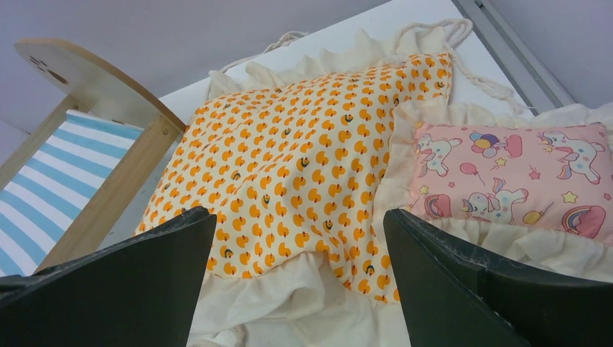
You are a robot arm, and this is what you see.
pixel 53,165 camera depth (inches):
24.6
distance camera to pixel 84,170 (inches):
22.2
pixel 395,168 z-depth (inches):
15.1
true distance pixel 590,156 to pixel 53,165 (inches):
33.2
distance from camera to pixel 590,156 (inches):
11.5
